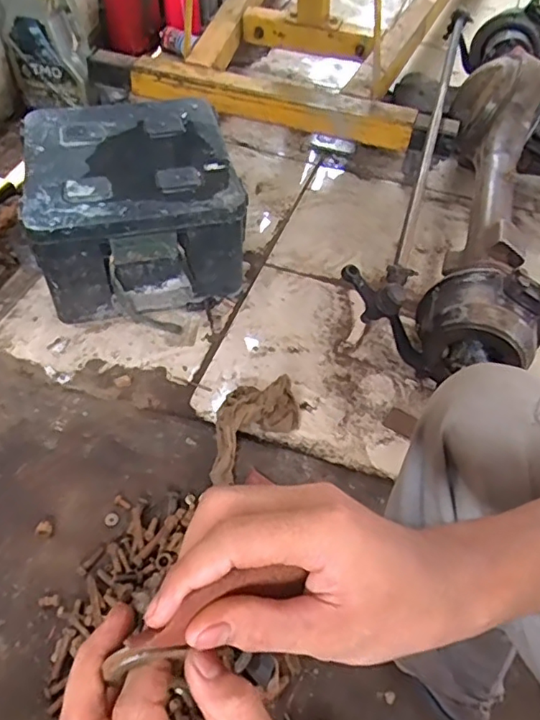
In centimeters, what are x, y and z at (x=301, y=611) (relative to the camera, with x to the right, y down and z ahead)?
(1.3, 10.2, 22.9)

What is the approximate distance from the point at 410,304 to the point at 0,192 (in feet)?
3.091

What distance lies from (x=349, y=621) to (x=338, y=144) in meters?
1.349

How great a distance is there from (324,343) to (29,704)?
706mm

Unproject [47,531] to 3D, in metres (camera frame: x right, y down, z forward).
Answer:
(-0.314, 0.242, 0.790)

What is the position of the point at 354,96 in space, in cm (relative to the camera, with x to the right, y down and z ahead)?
(19.0, -59.1, 125.9)

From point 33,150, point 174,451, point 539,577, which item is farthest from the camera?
point 33,150

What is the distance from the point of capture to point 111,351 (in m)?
1.027

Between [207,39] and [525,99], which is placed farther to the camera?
[207,39]

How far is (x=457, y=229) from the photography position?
127.8 centimetres

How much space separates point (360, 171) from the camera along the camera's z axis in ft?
4.636

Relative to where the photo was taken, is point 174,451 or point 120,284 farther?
point 120,284

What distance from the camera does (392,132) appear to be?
49.09 inches

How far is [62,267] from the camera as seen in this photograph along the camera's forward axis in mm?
947

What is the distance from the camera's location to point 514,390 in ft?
1.267

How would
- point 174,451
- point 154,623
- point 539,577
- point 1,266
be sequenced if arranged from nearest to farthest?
point 154,623 < point 539,577 < point 174,451 < point 1,266

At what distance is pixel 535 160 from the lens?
125.9 centimetres

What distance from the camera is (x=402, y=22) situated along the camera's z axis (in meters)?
1.435

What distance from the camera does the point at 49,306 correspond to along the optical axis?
1076mm

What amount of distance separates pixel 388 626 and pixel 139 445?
27.47 inches

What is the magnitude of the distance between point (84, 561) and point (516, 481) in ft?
2.014

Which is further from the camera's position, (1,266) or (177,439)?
(1,266)

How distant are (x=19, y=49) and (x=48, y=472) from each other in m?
1.062
